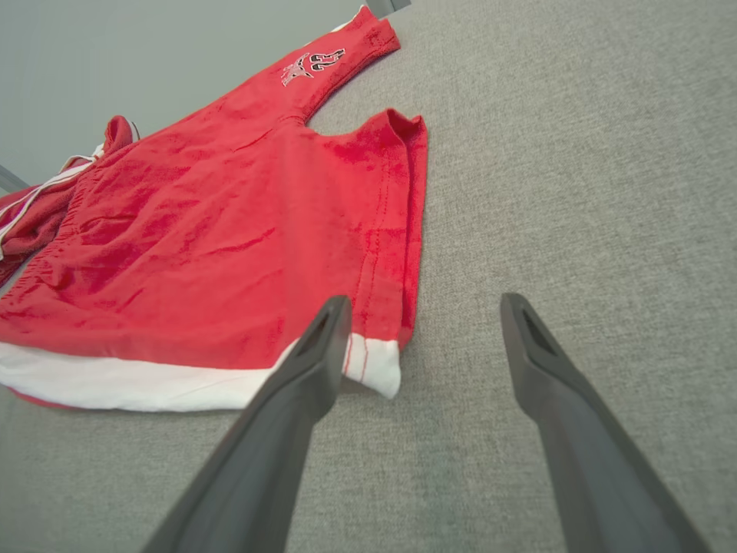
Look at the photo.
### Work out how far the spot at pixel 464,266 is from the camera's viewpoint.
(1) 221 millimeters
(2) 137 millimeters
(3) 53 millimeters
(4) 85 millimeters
(2)

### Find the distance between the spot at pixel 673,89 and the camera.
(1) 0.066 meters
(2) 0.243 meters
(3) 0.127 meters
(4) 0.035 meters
(3)

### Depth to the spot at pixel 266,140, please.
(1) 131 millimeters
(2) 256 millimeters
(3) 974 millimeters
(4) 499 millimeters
(2)

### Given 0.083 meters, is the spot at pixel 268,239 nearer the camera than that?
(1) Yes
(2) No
(2)

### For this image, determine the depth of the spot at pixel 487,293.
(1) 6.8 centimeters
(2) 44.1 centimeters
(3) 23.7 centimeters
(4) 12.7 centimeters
(4)

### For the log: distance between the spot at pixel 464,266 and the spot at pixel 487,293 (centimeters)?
1.4 centimeters

